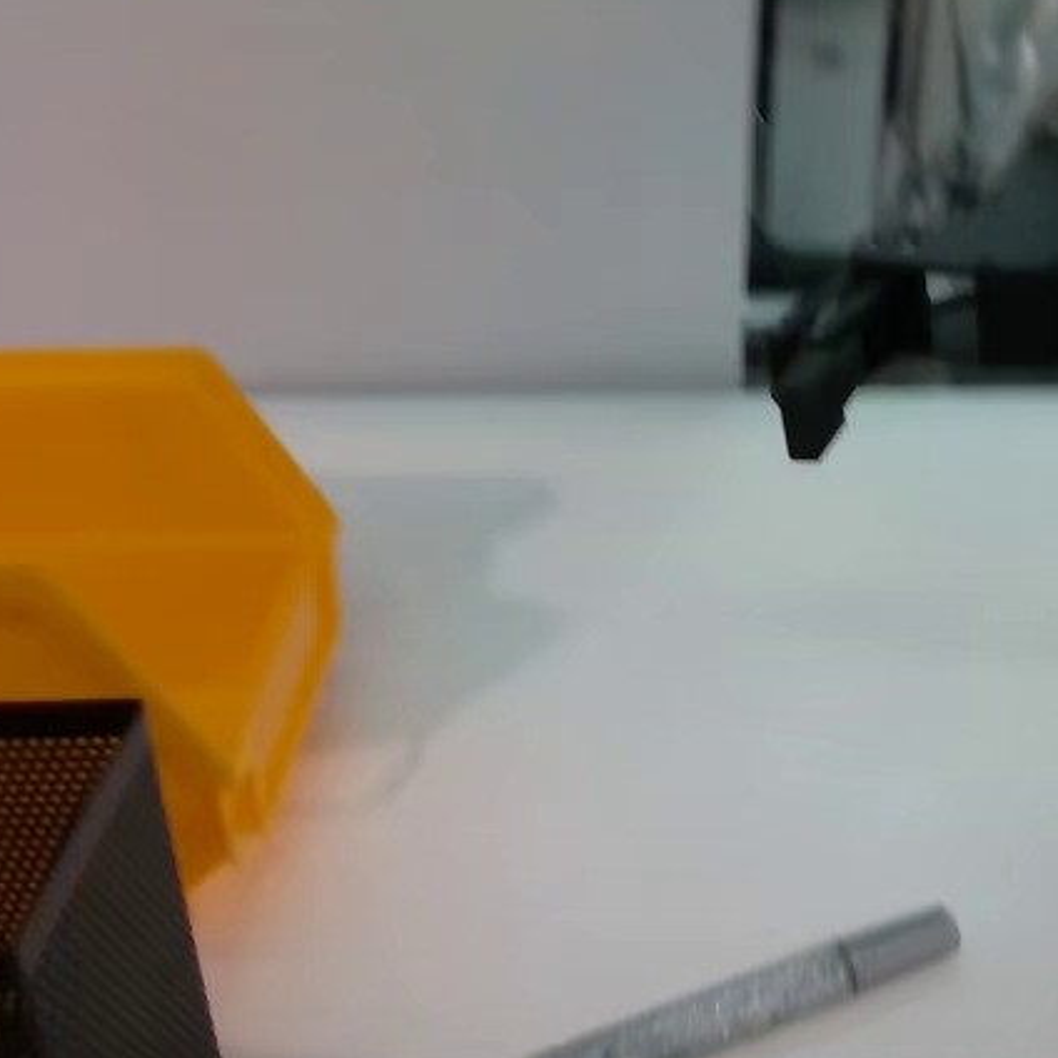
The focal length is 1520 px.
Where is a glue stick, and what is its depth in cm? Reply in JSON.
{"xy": [747, 1006], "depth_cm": 35.9}
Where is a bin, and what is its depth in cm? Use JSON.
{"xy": [126, 552], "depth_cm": 46.3}
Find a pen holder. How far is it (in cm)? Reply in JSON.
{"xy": [48, 926], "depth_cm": 25.3}
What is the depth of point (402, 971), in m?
0.385
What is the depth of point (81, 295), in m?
0.717
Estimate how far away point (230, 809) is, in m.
0.367
